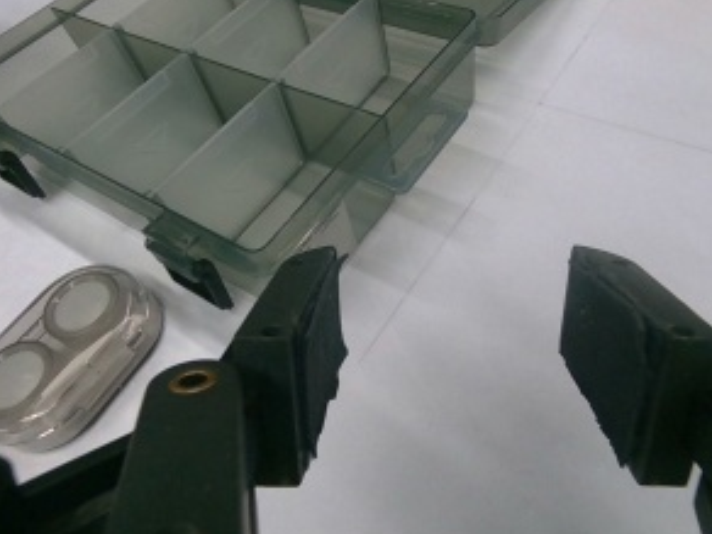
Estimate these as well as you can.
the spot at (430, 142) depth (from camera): 174 millimeters
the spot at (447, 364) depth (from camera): 165 millimeters
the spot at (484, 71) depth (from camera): 240 millimeters
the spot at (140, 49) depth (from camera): 241 millimeters
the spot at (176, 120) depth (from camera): 228 millimeters
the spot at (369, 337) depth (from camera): 177 millimeters
